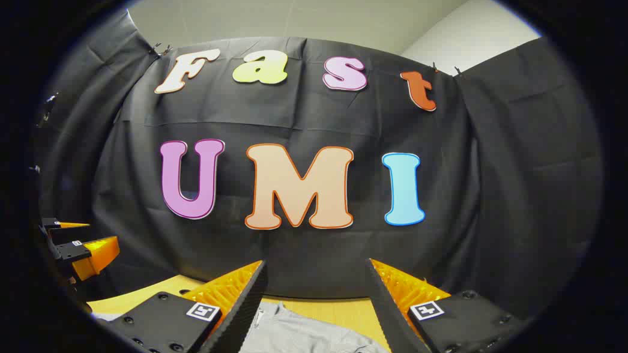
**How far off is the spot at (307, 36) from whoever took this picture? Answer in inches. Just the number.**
65.9

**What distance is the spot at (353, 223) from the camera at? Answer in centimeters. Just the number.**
64.6

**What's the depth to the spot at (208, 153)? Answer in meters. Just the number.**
0.621

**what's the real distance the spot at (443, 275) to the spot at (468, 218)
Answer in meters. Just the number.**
0.315

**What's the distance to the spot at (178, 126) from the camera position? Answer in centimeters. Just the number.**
59.4

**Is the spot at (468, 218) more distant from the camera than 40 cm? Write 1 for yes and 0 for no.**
1

